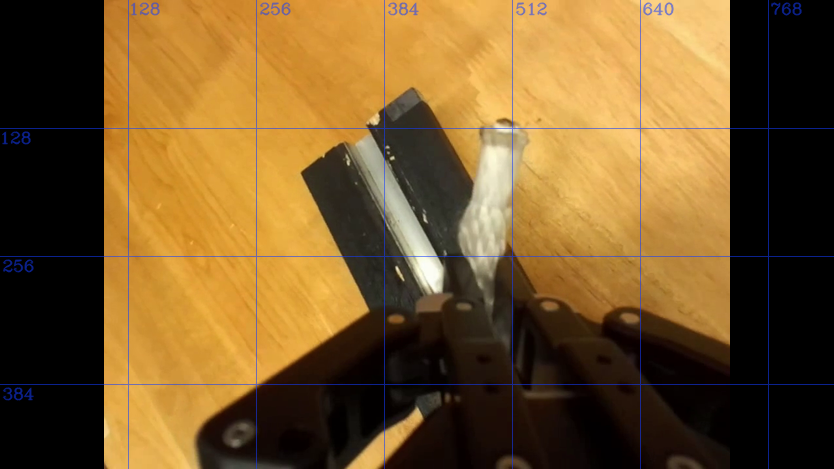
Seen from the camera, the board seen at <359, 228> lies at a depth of two hundred eighteen millimetres.
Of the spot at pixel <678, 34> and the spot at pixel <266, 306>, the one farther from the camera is the spot at pixel <266, 306>.
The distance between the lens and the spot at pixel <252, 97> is three hundred nine millimetres.
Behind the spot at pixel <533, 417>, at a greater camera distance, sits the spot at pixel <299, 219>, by two hundred nine millimetres.
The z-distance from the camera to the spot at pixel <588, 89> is two hundred forty-one millimetres.
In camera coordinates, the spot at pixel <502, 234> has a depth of one hundred fifty-six millimetres.
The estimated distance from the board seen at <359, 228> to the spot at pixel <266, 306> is one hundred twenty-four millimetres.
